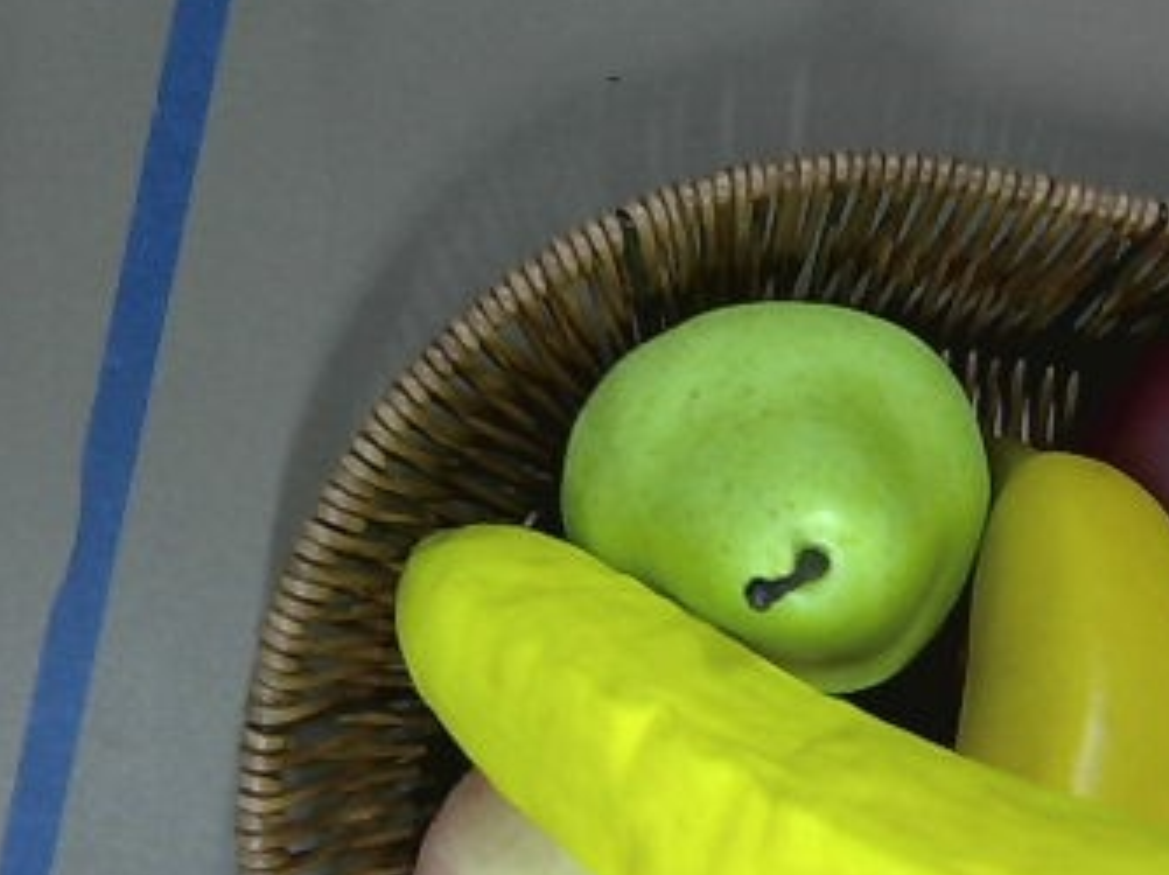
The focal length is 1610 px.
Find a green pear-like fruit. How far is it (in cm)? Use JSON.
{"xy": [778, 460], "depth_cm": 25.8}
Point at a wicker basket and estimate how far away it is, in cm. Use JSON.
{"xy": [1027, 271], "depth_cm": 31.4}
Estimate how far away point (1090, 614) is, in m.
0.26
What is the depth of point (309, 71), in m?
0.32
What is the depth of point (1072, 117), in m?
0.34
